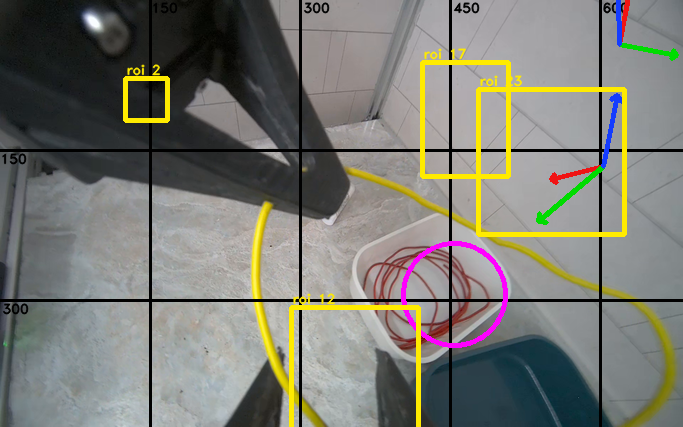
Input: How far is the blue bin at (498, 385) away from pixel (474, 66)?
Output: Roughly 51.1 centimetres in a straight line.
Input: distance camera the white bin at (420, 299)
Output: 40.2 centimetres or so.
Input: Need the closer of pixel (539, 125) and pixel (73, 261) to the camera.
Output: Pixel (73, 261) sits closer.
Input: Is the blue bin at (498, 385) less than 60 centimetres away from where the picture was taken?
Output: yes
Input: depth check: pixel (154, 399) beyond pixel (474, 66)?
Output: no
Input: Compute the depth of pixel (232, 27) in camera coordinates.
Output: Around 7.0 centimetres.
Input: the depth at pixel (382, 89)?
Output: Around 62.7 centimetres.
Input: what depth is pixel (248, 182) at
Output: Maybe 6.3 centimetres.
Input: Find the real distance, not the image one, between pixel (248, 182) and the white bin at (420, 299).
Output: Looks like 40.0 centimetres.
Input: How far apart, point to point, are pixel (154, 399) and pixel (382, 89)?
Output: approx 71.8 centimetres
